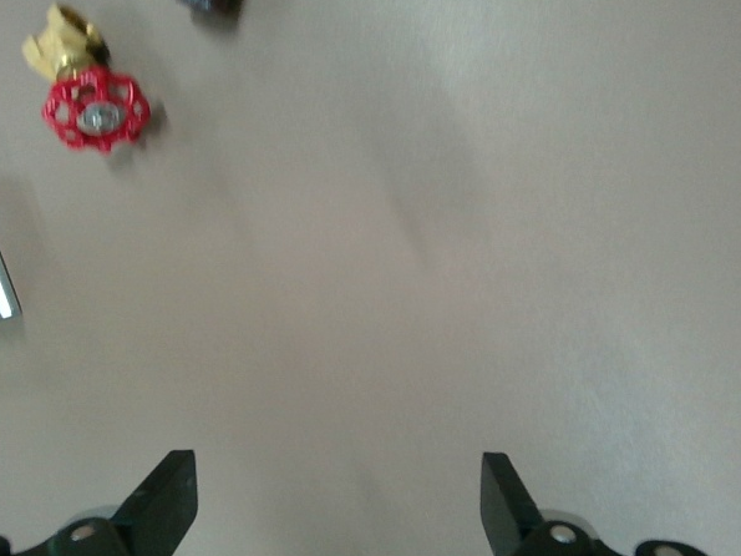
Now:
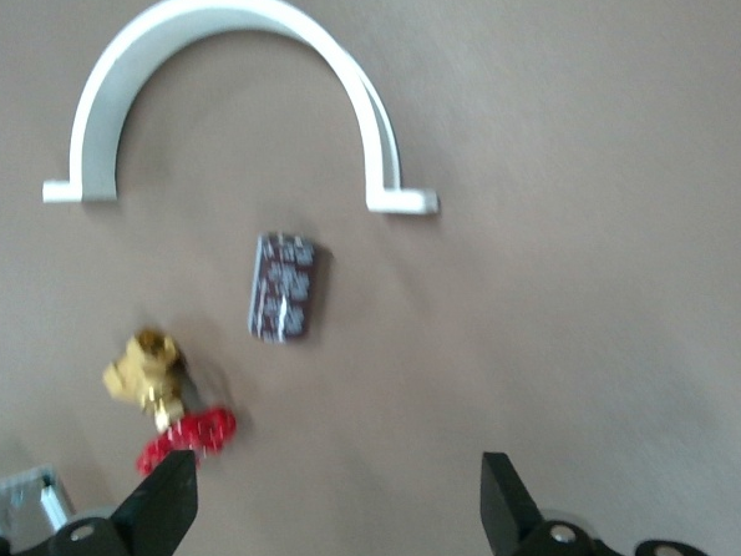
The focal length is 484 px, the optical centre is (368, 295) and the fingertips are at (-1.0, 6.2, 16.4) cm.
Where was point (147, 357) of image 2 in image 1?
[67, 24]
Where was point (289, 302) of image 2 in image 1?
out of view
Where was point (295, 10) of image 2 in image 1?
out of view
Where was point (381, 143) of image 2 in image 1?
out of view
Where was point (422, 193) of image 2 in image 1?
out of view
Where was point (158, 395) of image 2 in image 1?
[74, 62]
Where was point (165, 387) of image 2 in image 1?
[81, 58]
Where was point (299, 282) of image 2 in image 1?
out of view
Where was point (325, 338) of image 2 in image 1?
[242, 29]
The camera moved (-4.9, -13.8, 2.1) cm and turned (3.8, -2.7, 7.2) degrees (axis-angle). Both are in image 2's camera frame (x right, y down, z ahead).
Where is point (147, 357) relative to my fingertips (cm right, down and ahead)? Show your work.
Match in image 1: (67, 24)
Lens distortion: small
Without the rotation = (67, 24) rotated by (-3.8, 2.7, -7.2) degrees = (79, 107)
Shift in y = 107 − 357 = -250 px
Pixels from centre = 107 − 295 = -188 px
Depth = (focal length × move down − pixels from centre × move ahead) ÷ shift = (484 × (-13.8) − (-188) × 2.1) ÷ (-250) = (-6679.2 − (-394.8)) ÷ (-250) = -6284.4 ÷ (-250) = 25.1 cm
Right of the camera = (x − centre x) × depth ÷ focal length = (147 − 368) × 25.1 ÷ 484 = -11.5 cm
Down from the camera = (y − centre y) × depth ÷ focal length = (357 − 295) × 25.1 ÷ 484 = 3.2 cm
Offset = (right, down, depth) − fingertips = (-11.5, 3.2, 25.1) − (-1.0, 6.2, 16.4) = (-10.5, -3.0, 8.7) cm
Between the fingers? no
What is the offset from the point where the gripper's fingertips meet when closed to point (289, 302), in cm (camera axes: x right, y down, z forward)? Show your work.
Match in image 1: out of view, so can't triangulate
Depth by eye ≈ 22.1 cm
Right of the camera = (x − centre x) × depth ÷ focal length = (289 − 368) × 22.1 ÷ 484 = -3.6 cm
Down from the camera = (y − centre y) × depth ÷ focal length = (302 − 295) × 22.1 ÷ 484 = 0.3 cm
Offset = (right, down, depth) − fingertips = (-3.6, 0.3, 22.1) − (-1.0, 6.2, 16.4) = (-2.6, -5.9, 5.7) cm
Between the fingers? no
